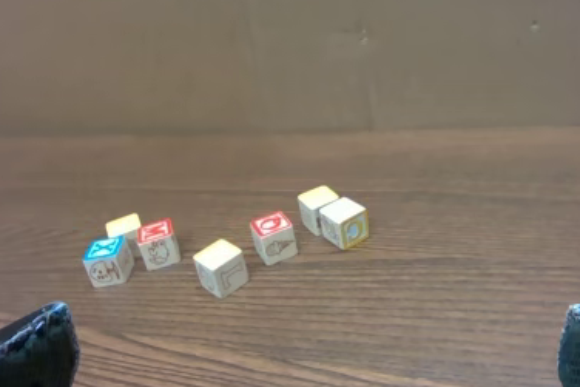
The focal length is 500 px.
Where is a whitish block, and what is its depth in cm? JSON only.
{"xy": [108, 259], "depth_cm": 42.4}
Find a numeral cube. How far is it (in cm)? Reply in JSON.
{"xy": [156, 235], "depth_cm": 44.1}
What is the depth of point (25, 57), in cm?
82.4
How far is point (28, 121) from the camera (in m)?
0.890
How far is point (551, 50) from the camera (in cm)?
54.6
